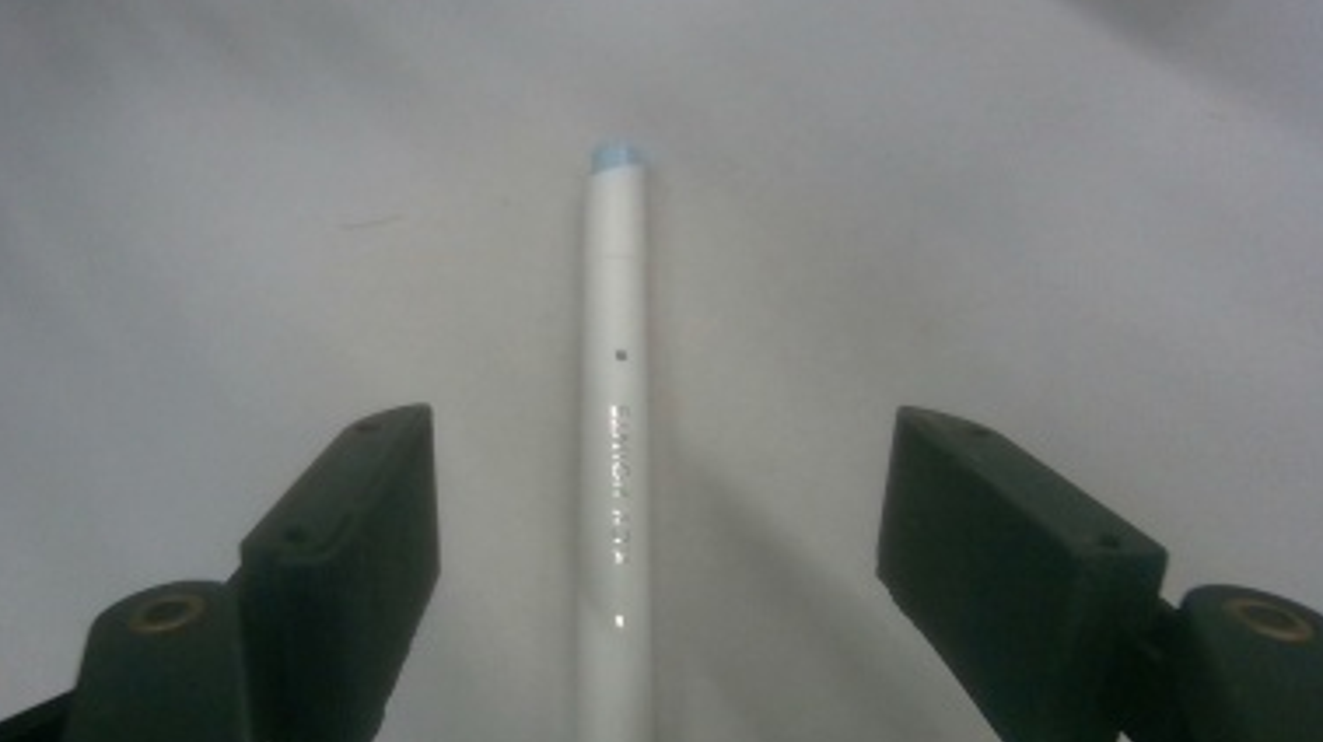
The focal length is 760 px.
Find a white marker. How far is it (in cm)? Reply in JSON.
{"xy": [614, 635], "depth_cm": 12.4}
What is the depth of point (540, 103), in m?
0.17
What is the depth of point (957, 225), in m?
0.15
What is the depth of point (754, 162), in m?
0.16
